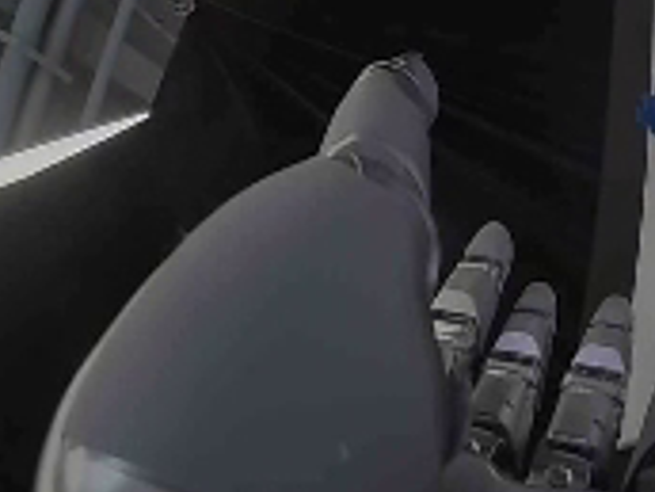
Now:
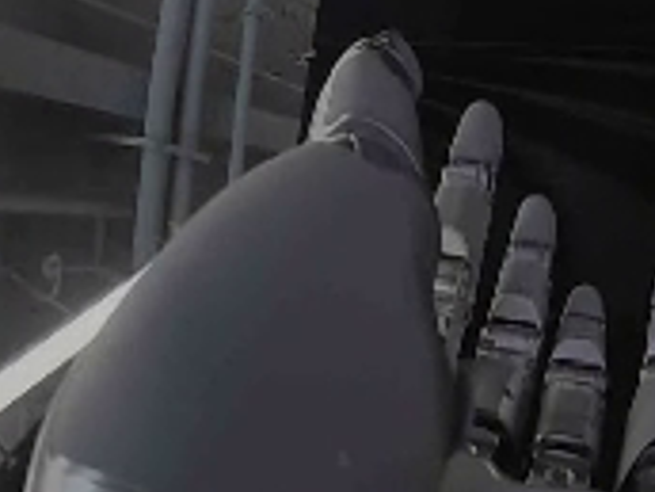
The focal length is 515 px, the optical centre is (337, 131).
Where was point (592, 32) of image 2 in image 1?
[455, 82]
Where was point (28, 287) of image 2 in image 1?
out of view
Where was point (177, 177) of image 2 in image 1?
[33, 86]
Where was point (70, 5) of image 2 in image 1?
out of view
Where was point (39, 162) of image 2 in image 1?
out of view
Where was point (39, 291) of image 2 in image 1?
out of view
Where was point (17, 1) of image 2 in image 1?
out of view
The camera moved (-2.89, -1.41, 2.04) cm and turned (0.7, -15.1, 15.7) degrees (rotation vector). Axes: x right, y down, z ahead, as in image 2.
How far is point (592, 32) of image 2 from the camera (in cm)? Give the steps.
Match in image 1: (455, 82)
Lens distortion: too large to triangulate
Depth by eye: about 108.3 cm
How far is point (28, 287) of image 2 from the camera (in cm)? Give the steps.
Match in image 1: out of view, so can't triangulate
Depth by eye: about 206.3 cm
